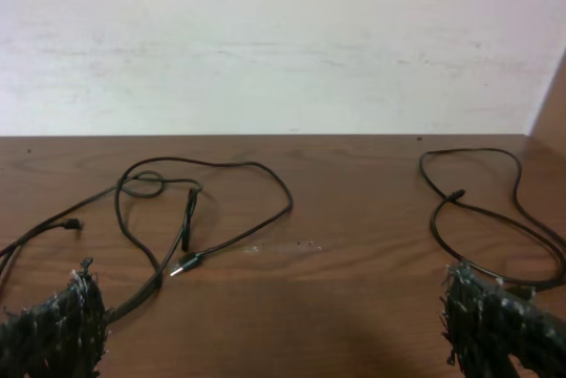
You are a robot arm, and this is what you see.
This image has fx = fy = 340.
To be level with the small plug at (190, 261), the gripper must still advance 202 millimeters.
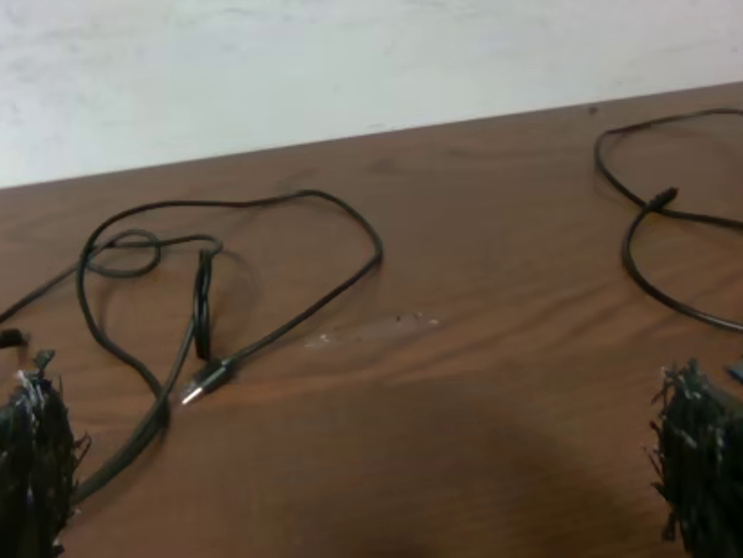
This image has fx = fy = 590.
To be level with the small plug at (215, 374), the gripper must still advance 201 millimeters.
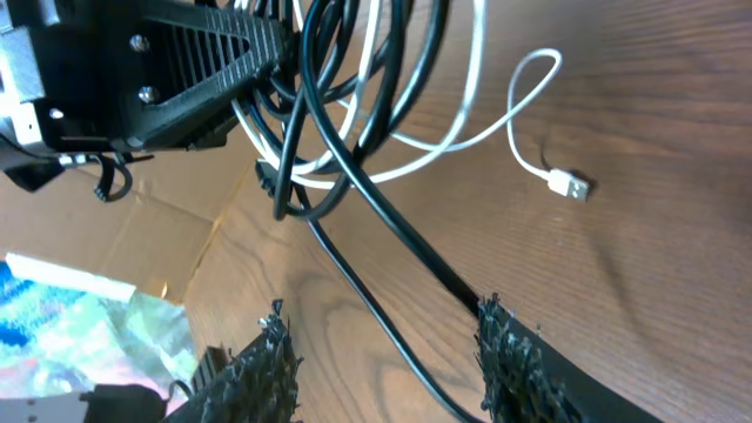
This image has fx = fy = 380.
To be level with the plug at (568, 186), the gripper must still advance 169 millimeters.
